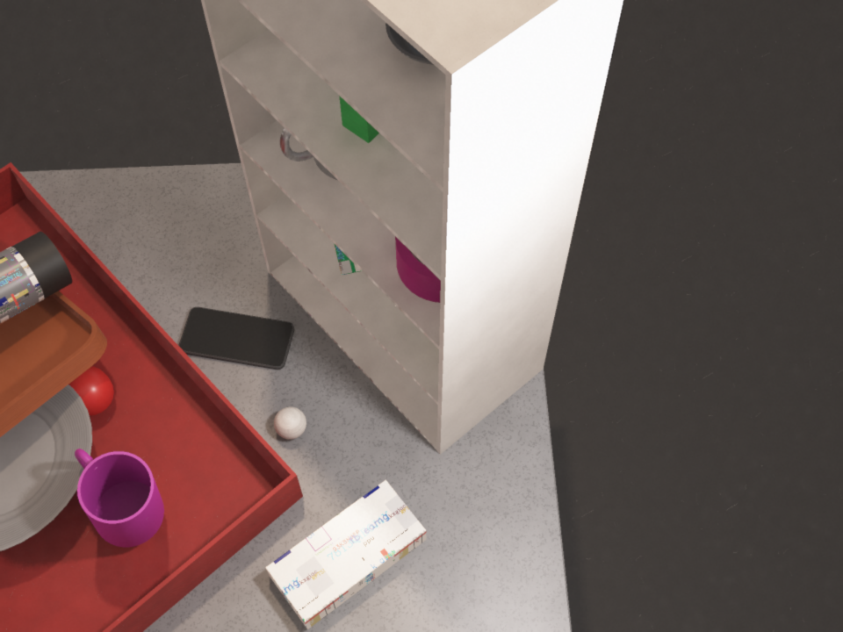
the depth at the ball at (290, 423) (meters)? Format: JSON
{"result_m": 1.35}
Are the camera and the phone at (237, 338) separated by more than 3 m? Format: JSON
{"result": false}
Find the depth of the box at (346, 554). (in meters) Format: JSON
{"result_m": 1.28}
How far does pixel (688, 319) lie from the point of view of this shot (meters)? Format: JSON
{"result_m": 2.40}
Based on this photo, what's the distance between the mug at (119, 497) and the ball at (290, 423) (meters)? Format: JSON
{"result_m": 0.22}
Can you tell how far the mug at (119, 497) is from the camera (meters)? Format: JSON
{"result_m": 1.31}
Out of pixel (39, 181) and pixel (23, 529), which one is the farther away? Format: JSON
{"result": "pixel (39, 181)"}
When you look at this picture and think about how far things are from the camera, which would you say is nearer, pixel (89, 341) or pixel (656, 421)? Format: JSON
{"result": "pixel (89, 341)"}
